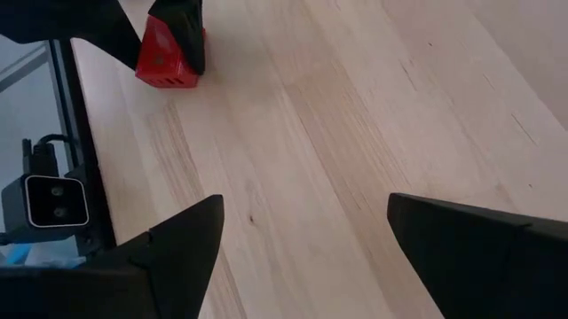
what's the in-plane offset to the red plug block seen at (164, 71) from the tool tip's line
(in m)
Left 0.105 m; up 0.040 m
Would moving the gripper 0.2 m in its pointing direction leave it still before the red plug block seen at (164, 71)?
No
